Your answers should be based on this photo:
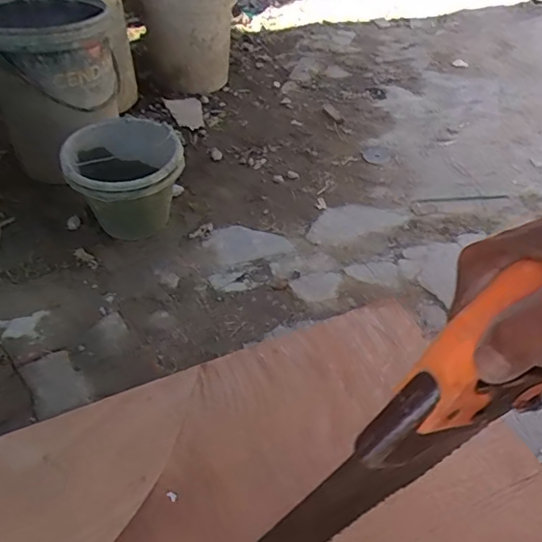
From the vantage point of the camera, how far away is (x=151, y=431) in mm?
520

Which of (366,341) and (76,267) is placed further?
(76,267)

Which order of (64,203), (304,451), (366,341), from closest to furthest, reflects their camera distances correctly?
(304,451) → (366,341) → (64,203)

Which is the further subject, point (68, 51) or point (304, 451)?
point (68, 51)

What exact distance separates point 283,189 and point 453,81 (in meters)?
0.93

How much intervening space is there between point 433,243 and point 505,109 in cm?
80.8

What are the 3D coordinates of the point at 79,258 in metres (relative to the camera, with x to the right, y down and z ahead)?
(-0.390, -0.026, 1.046)

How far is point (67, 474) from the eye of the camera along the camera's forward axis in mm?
497

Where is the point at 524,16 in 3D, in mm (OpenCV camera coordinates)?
(1133, -1136, 2291)

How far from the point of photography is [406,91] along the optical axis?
5.608ft

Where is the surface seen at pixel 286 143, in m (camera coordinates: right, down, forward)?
(0.042, -0.358, 1.447)

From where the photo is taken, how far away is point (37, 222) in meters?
1.10

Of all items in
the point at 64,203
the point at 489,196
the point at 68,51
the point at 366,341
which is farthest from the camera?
the point at 489,196

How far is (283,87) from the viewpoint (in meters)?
1.68

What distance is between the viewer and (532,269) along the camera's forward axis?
0.828 ft

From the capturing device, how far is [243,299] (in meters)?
1.00

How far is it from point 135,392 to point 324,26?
6.463 ft

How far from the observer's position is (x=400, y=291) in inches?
40.70

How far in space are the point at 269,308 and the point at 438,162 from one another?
2.506ft

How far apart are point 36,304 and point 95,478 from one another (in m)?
0.53

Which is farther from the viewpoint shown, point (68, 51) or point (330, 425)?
point (68, 51)

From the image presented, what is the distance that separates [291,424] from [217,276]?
0.54 metres

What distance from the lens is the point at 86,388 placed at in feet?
2.72
